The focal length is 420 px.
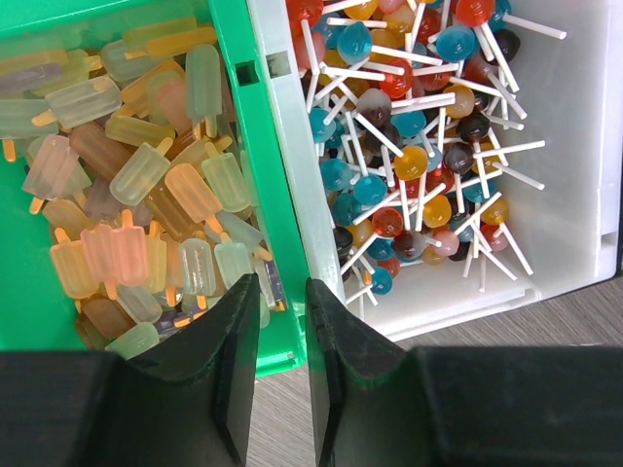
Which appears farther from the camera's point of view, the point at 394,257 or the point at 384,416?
the point at 394,257

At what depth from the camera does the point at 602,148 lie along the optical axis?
0.153 meters

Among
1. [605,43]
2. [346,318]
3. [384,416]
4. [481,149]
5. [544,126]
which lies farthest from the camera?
[481,149]

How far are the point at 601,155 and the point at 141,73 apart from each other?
17.4cm

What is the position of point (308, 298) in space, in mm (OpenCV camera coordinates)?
(-1, 20, 129)

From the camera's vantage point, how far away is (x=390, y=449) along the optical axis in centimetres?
4.3

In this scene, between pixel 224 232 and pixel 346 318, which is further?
pixel 224 232

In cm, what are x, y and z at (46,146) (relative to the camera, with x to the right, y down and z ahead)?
(-10.9, -3.6, 16.5)

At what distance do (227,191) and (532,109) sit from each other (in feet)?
0.435

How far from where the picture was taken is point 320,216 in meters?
0.142

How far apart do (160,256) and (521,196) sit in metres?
0.169

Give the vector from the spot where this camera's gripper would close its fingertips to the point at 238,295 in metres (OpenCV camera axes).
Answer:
(-0.011, -0.001, -0.027)

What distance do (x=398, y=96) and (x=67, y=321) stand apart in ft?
0.570

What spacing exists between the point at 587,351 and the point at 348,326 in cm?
6.5

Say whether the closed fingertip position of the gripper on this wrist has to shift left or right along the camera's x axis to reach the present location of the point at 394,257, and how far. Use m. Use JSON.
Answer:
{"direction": "right", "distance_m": 0.053}

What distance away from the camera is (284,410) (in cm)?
26.5

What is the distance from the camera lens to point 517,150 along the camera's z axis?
7.11 inches

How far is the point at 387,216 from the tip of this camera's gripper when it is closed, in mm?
69

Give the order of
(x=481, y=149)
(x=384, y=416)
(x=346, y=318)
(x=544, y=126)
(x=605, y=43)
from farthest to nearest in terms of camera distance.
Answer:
(x=481, y=149) > (x=544, y=126) > (x=605, y=43) > (x=346, y=318) > (x=384, y=416)

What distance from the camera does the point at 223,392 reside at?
6.7cm

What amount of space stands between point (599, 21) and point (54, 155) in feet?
0.672

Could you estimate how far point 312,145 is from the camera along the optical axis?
0.133 meters

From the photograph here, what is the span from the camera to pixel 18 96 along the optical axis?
15.6 centimetres

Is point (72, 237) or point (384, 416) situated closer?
point (384, 416)

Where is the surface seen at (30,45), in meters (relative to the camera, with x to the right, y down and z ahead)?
(-0.098, -0.065, 0.140)

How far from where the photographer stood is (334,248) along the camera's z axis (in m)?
0.147

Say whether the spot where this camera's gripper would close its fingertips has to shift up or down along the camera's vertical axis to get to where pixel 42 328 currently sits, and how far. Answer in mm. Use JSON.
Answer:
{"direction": "down", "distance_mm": 20}
